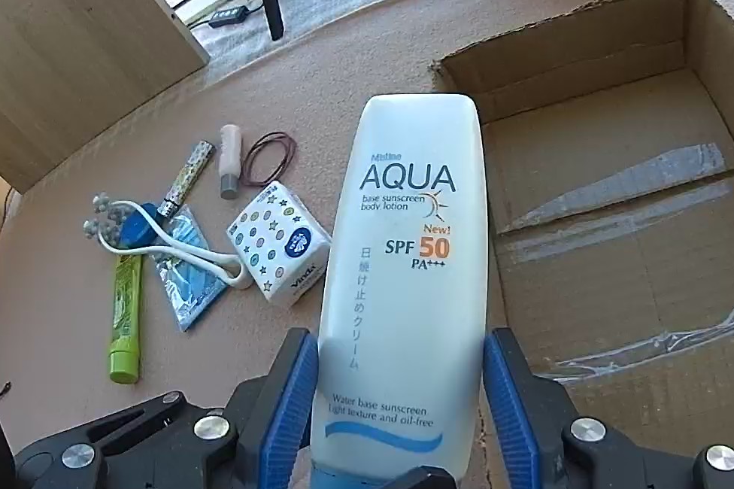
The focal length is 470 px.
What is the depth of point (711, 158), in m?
0.22
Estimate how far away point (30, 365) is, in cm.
44.0
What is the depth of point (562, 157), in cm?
25.9
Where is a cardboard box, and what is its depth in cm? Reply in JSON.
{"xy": [681, 263], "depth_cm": 20.5}
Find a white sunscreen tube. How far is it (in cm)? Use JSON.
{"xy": [405, 287], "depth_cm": 11.8}
